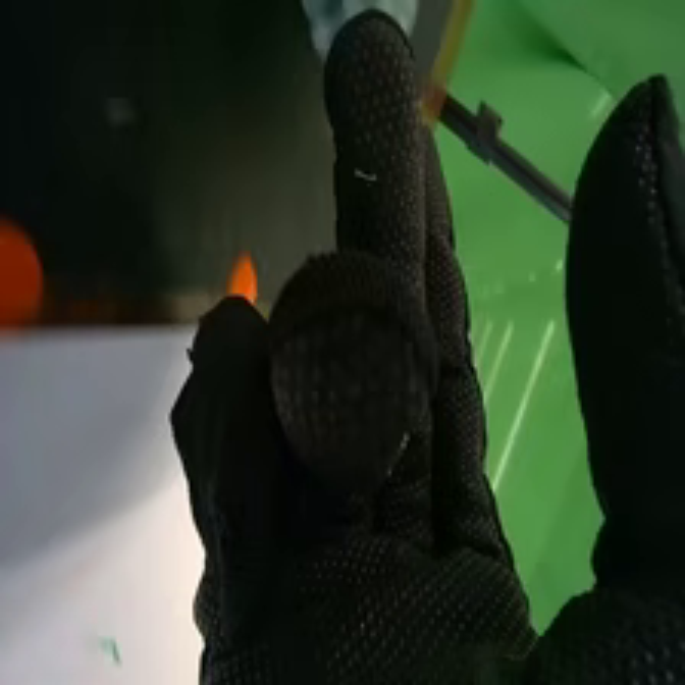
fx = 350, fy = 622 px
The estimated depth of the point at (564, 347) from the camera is 1146 mm.
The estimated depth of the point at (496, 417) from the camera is 1181 mm.
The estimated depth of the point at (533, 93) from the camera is 1122 mm.
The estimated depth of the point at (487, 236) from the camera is 1188 mm.
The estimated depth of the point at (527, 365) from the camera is 1165 mm.
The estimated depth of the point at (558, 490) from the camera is 1145 mm.
